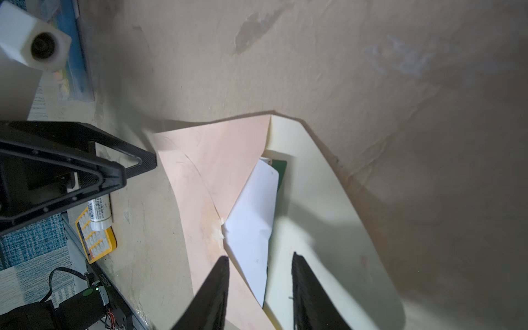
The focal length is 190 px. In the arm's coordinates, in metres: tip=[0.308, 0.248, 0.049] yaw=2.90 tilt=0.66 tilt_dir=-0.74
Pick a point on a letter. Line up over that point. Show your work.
Letter: at (254, 211)
Spot straight below the gripper: (284, 240)
Gap right in the image ≈ -0.021 m
Gap up in the image ≈ 0.014 m
Image right, in the arm's axes = (cos(yaw), sin(yaw)) = (cos(2.90), sin(2.90)) = (-0.971, 0.239)
Image up, in the arm's axes = (-sin(yaw), cos(yaw)) = (-0.239, -0.971)
Move = gap right · image right + gap up · image up = -0.021 · (-0.971, 0.239) + 0.014 · (-0.239, -0.971) = (0.017, -0.019) m
Goal = tip + move = (0.308, 0.248) + (0.017, -0.019) = (0.325, 0.229) m
Length of the move = √(0.017² + (-0.019)²) = 0.025 m
Lined up before the move (within 0.02 m)? 0.025 ≥ 0.02, so no
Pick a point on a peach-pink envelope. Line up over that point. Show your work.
Peach-pink envelope: at (211, 159)
Spot straight below the gripper: (284, 240)
Gap right in the image ≈ -0.060 m
Gap up in the image ≈ 0.044 m
Image right, in the arm's axes = (cos(yaw), sin(yaw)) = (cos(2.90), sin(2.90)) = (-0.971, 0.239)
Image up, in the arm's axes = (-sin(yaw), cos(yaw)) = (-0.239, -0.971)
Move = gap right · image right + gap up · image up = -0.060 · (-0.971, 0.239) + 0.044 · (-0.239, -0.971) = (0.048, -0.057) m
Goal = tip + move = (0.308, 0.248) + (0.048, -0.057) = (0.356, 0.191) m
Length of the move = √(0.048² + (-0.057)²) = 0.075 m
Lined up before the move (within 0.02 m)? 0.075 ≥ 0.02, so no
